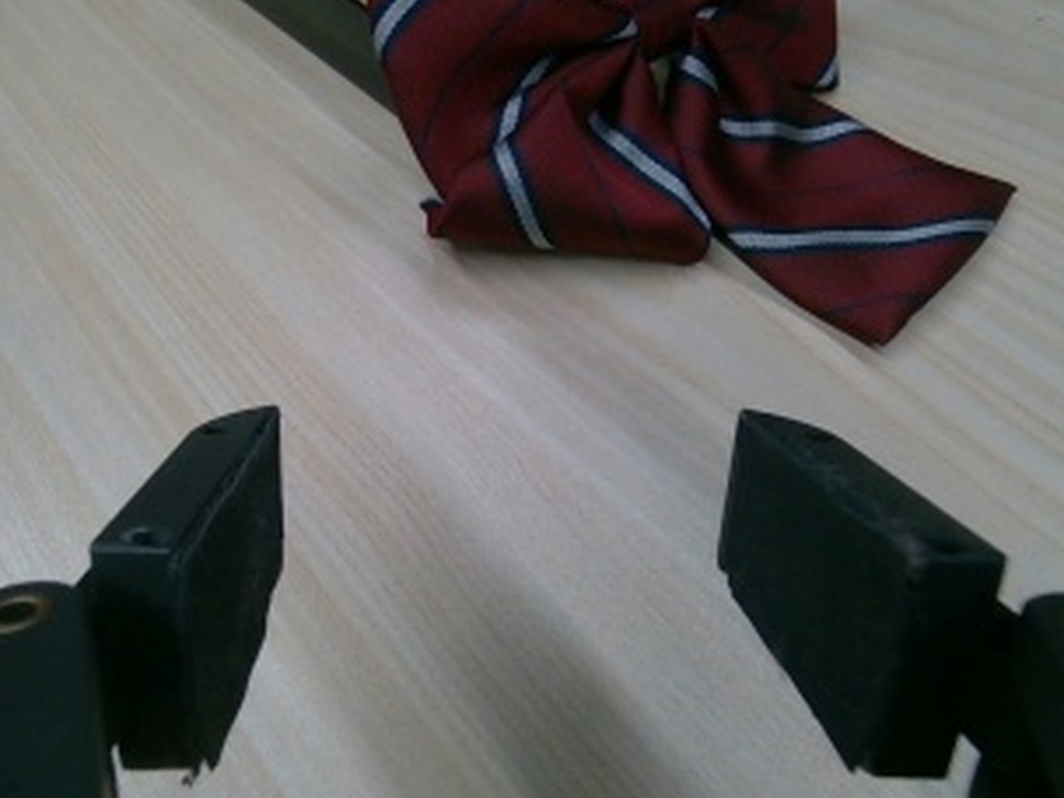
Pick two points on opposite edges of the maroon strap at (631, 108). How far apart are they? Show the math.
Physical size ≈ 15.4 cm
Endpoints: (375, 46), (1007, 201)
Size in the image = √((1007 − 375)² + (201 − 46)²) = 651 px
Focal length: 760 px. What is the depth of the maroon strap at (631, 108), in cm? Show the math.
Distance = focal length × physical size / size in the image = 760 × 15.4 / 651 = 18.0 cm
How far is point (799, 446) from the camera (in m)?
0.086
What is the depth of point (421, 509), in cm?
16.1
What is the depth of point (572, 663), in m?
0.144
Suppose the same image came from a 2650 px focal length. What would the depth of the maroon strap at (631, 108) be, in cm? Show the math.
Distance = focal length × physical size / size in the image = 2650 × 15.4 / 651 = 62.7 cm
